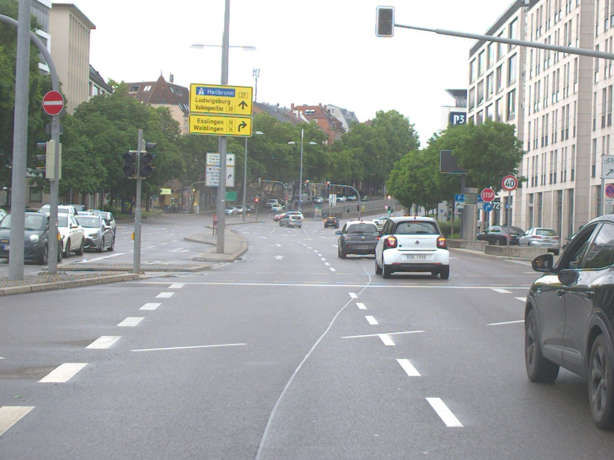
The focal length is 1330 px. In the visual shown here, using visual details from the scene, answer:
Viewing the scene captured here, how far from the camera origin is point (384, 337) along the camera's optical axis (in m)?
17.0

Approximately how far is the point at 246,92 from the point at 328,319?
35000 millimetres

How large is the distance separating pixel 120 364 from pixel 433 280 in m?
17.4

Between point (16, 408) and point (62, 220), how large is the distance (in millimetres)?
30290

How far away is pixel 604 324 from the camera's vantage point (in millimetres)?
9648

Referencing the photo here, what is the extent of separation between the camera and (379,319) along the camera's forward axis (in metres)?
19.7

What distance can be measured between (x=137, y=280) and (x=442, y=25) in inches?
387

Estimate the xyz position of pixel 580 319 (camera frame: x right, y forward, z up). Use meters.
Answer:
(2.14, 10.44, -0.70)

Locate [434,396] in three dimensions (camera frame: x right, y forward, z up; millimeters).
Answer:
(1110, 11641, -1444)

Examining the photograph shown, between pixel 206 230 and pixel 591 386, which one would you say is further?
pixel 206 230

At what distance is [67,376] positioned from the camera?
12611 mm

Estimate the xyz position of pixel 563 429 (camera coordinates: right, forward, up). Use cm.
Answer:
(192, 998, -148)

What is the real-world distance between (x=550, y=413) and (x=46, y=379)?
4.69m

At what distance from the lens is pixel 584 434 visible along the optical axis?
9.76m

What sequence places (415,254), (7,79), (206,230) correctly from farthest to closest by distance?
(206,230), (7,79), (415,254)

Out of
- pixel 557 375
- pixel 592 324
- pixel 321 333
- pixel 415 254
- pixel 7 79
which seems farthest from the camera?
pixel 7 79

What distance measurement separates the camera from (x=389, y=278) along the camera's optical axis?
1219 inches

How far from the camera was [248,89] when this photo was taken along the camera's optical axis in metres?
53.4

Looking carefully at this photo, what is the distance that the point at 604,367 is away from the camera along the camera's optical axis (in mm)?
9594

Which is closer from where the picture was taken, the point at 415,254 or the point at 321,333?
the point at 321,333

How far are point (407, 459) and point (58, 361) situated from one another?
622 centimetres

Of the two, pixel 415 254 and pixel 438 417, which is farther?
pixel 415 254

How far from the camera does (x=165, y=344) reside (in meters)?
15.7
